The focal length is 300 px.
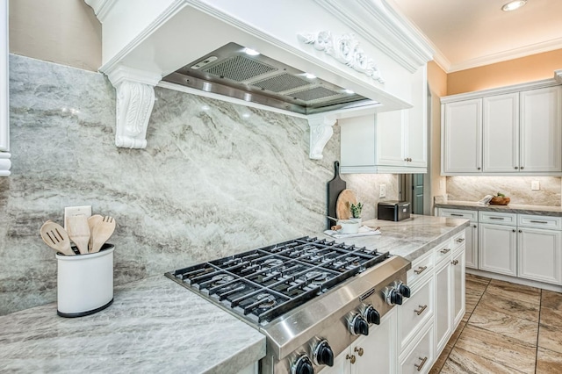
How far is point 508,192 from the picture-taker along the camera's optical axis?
3.86 metres

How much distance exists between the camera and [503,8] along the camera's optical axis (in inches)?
110

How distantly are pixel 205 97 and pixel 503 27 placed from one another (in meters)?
3.53

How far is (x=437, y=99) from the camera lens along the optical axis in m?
4.06

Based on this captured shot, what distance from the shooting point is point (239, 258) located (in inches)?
54.4

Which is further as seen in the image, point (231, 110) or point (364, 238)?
point (364, 238)

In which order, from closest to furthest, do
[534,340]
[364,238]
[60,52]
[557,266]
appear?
[60,52]
[364,238]
[534,340]
[557,266]

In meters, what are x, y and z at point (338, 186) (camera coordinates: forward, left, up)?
(2.19, -0.42, 0.00)

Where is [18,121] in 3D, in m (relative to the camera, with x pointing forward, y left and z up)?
(0.90, 0.79, 0.20)

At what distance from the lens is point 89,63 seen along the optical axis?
1.04 meters

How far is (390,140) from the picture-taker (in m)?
2.19

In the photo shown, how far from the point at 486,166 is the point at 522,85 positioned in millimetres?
997

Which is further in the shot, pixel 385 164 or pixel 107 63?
pixel 385 164

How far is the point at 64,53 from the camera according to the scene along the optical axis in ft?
3.26

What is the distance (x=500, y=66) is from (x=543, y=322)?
3.13 meters

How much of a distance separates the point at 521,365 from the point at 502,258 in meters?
1.86

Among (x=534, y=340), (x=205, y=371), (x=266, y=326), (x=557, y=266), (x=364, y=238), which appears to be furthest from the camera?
(x=557, y=266)

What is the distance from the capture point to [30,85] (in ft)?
3.02

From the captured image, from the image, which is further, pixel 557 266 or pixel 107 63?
pixel 557 266

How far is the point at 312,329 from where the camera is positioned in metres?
0.86

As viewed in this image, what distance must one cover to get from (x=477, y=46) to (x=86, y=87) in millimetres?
4264

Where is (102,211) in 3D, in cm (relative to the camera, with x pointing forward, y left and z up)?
(106, 64, -9)

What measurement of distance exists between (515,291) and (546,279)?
0.36 metres
